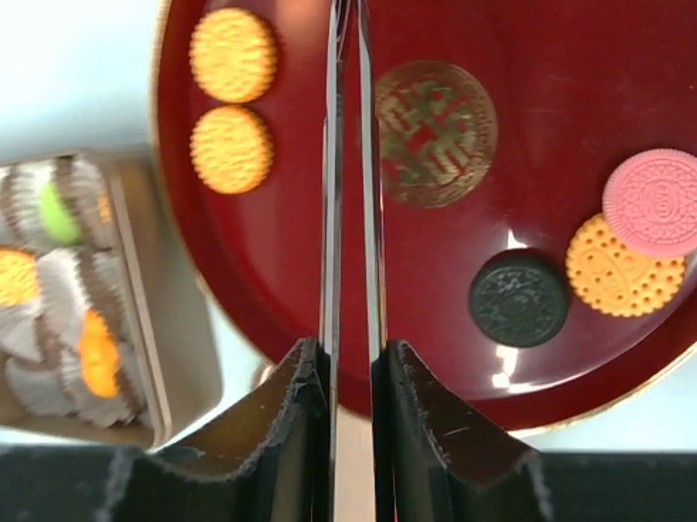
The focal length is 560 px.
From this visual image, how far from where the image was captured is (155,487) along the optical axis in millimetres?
40

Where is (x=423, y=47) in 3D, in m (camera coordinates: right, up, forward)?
(0.035, 0.100, 0.263)

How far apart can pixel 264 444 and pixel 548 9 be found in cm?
22.8

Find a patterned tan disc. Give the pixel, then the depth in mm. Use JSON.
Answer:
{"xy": [435, 114], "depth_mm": 267}

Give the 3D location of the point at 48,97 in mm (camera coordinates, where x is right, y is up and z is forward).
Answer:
(-202, 110, 379)

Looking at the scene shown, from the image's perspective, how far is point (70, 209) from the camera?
14.61 inches

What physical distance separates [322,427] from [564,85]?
0.19 meters

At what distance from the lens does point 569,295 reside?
9.90 inches

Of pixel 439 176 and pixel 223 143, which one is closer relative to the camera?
pixel 439 176

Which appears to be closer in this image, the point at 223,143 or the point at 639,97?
the point at 639,97

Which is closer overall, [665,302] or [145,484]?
[145,484]

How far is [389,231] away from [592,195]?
0.10 metres

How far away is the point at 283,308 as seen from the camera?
1.081 ft

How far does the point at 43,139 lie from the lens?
0.39 meters

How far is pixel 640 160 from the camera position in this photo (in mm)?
224

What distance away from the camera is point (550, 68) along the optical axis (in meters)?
0.24

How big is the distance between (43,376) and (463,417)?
1.382 feet

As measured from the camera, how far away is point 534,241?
25.9cm
